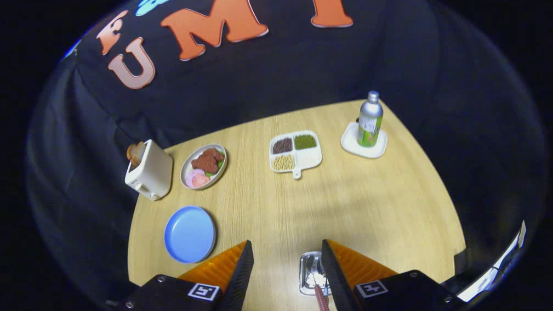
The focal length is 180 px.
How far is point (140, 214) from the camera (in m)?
0.557
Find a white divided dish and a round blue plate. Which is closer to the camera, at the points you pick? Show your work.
White divided dish: pixel (306, 157), depth ≈ 51.4 cm
Round blue plate: pixel (189, 231), depth ≈ 45.4 cm
Compare the depths: 45.4 < 51.4
Closer to the camera: round blue plate
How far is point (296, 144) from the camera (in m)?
0.554
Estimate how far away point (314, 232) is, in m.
0.385
